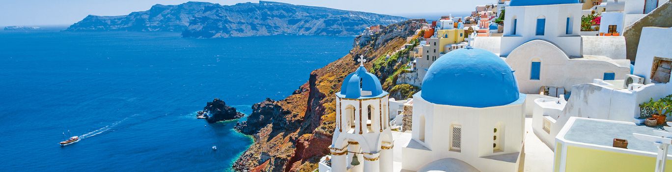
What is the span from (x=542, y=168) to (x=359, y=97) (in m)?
6.50

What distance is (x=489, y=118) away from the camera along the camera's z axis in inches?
508

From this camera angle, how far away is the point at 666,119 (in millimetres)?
11586

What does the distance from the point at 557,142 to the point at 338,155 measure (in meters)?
6.50

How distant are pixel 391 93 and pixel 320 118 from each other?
7776mm

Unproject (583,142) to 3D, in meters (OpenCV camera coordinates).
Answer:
(5.76, 1.31, 10.15)

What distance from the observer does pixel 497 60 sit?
13547 millimetres

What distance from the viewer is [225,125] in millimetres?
64812

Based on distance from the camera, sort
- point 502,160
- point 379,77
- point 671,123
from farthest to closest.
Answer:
point 379,77 → point 502,160 → point 671,123

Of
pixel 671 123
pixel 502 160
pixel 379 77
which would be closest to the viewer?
pixel 671 123

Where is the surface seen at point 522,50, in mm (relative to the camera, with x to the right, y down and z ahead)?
(9051, -1705, 21156)

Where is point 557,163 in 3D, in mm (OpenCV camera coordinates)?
(5281, 1858, 10398)

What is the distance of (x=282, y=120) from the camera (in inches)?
2197

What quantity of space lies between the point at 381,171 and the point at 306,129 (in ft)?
116

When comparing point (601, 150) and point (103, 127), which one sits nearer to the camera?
point (601, 150)

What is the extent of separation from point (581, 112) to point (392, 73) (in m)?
36.3

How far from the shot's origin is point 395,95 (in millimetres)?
42375

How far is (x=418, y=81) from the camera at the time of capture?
139 ft

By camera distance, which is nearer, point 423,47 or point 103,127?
point 423,47

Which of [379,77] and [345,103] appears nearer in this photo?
[345,103]

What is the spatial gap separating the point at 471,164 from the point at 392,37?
2449 inches

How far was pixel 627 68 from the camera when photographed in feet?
64.8

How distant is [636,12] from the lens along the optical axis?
23.4m
